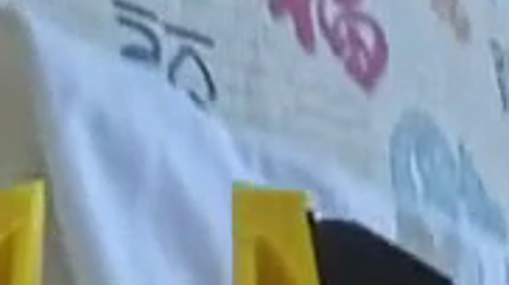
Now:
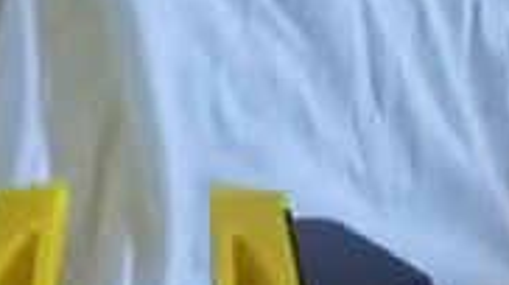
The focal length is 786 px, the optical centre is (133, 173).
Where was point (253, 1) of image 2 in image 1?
out of view
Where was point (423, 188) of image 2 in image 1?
out of view
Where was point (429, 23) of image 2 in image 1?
out of view
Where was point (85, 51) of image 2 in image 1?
out of view
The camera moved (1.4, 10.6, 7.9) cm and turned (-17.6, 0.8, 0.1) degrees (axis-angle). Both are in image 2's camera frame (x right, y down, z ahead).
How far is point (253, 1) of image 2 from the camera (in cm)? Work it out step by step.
Same point in image 1: out of view, so can't triangulate
Estimated depth ≈ 26.1 cm
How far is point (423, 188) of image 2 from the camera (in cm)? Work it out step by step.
Same point in image 1: out of view, so can't triangulate
Estimated depth ≈ 33.2 cm
